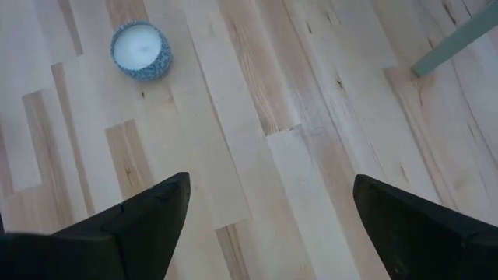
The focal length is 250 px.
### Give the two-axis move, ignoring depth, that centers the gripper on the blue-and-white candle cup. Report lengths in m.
0.130 to the left, then 0.052 up

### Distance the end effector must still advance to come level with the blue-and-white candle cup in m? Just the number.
0.199

